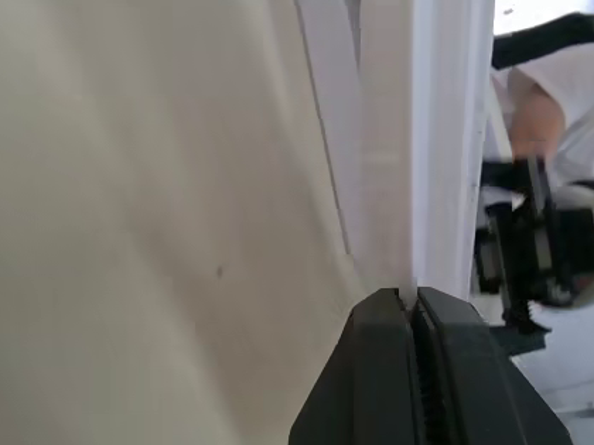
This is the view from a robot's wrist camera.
Prompt: Could you figure out which of the surface at x=159, y=141 and the surface at x=515, y=392 is farther away?
Response: the surface at x=159, y=141

Prompt: Tell me whether the surface at x=48, y=303 is closer to the camera than the surface at x=566, y=149. True or false?
Response: true

Prompt: The surface at x=226, y=170 is how far from the camera?
Response: 0.175 meters

